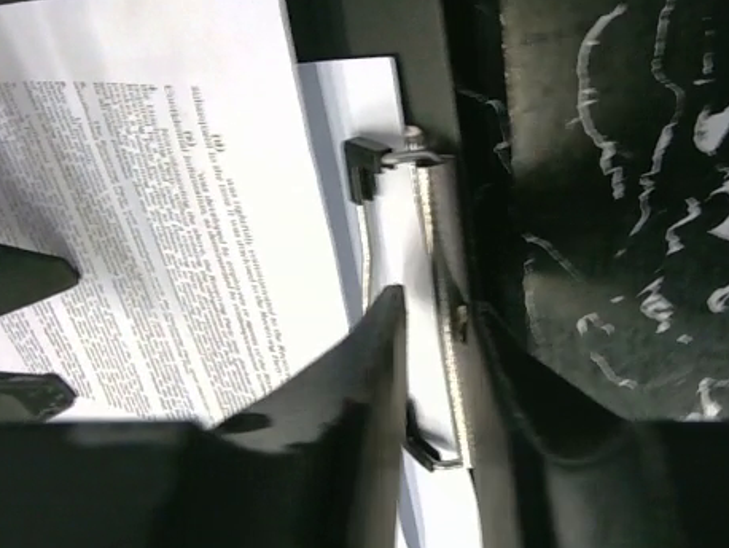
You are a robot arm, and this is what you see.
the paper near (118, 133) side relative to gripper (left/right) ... left
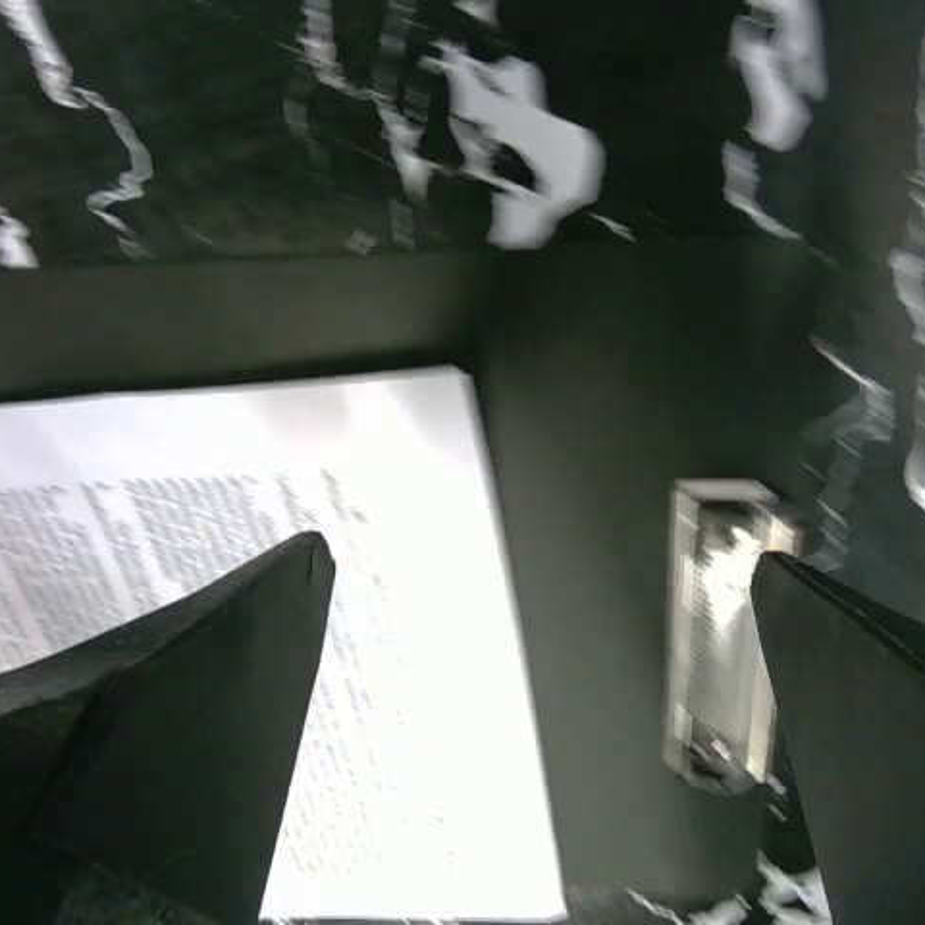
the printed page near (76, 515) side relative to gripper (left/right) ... left
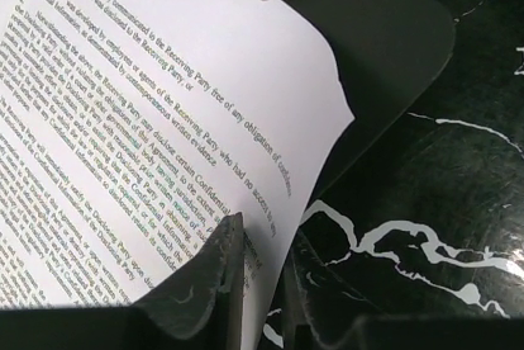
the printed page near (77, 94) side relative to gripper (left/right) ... left
